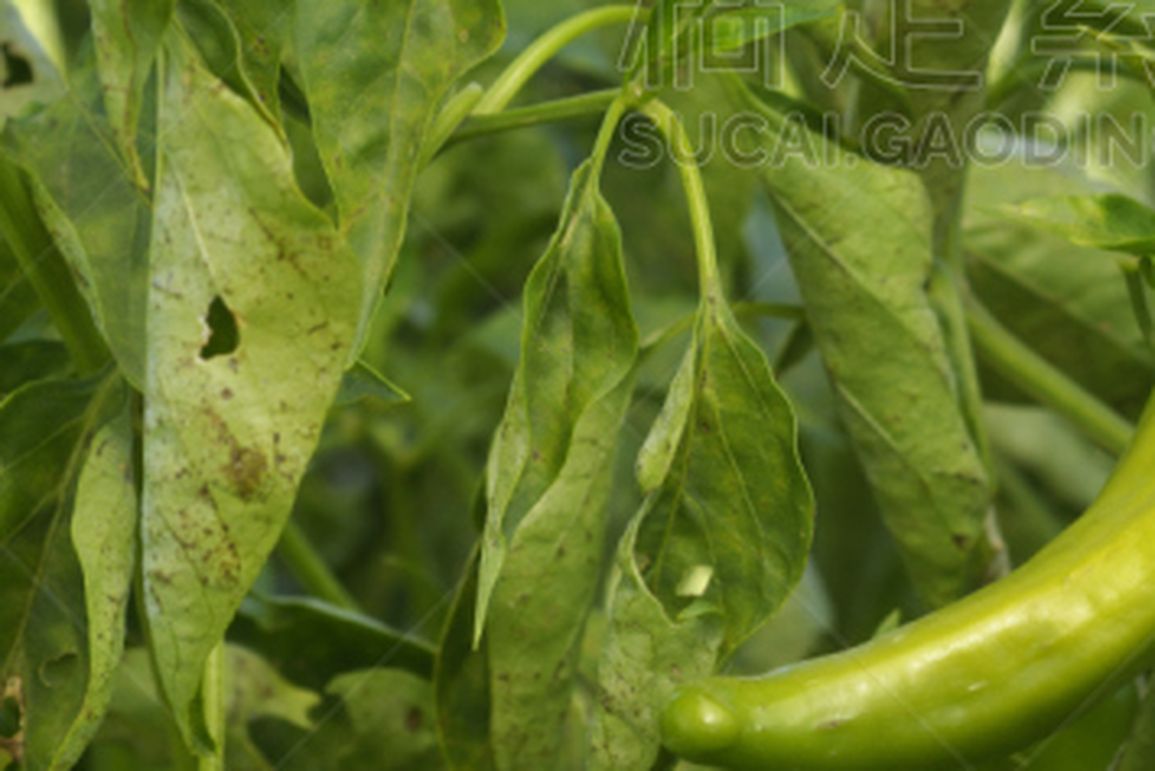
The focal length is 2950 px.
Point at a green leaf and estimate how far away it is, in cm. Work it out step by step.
Position in the image: (226, 369)
Endpoints: (200, 746), (245, 102)
Size in pixels = sqrt((245 - 200)**2 + (746 - 102)**2) = 646 px
True size ~ 6.9 cm
Depth = focal length * true size / size in pixels = 2950 * 6.9 / 646 = 31.5 cm
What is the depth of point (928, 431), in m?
0.38
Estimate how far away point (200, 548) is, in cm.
31.5
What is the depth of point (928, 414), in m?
0.38
